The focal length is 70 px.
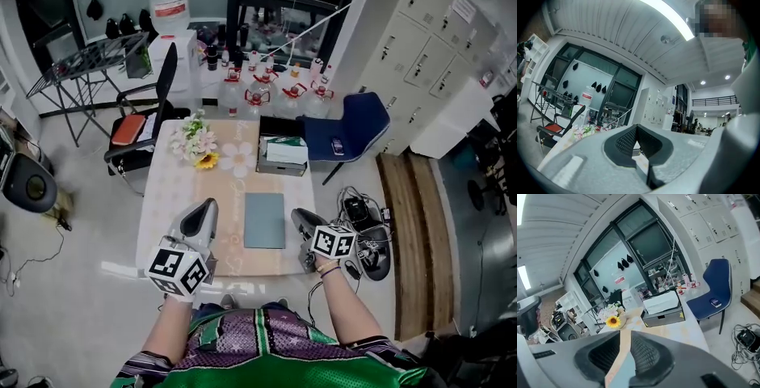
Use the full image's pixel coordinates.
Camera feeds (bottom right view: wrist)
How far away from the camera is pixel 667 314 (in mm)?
327

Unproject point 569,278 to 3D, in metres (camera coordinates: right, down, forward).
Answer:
(-3.011, -0.613, 2.415)

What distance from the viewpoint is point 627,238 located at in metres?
1.560

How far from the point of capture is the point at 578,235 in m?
1.446

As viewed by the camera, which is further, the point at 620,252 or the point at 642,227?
the point at 620,252

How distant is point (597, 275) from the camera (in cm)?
229.8

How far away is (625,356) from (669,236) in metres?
1.903

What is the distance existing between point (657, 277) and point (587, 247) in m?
2.341

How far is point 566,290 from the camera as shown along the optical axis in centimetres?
283.6

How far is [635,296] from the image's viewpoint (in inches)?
61.79

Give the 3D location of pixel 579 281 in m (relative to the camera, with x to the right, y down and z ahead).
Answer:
(-2.688, -0.483, 2.736)

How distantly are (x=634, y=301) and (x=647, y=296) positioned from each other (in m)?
0.445

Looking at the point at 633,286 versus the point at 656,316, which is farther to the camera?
the point at 633,286

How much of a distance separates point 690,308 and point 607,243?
2472mm

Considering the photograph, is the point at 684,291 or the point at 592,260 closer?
the point at 684,291

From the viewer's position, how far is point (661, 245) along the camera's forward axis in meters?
1.635

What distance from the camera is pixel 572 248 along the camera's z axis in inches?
66.04
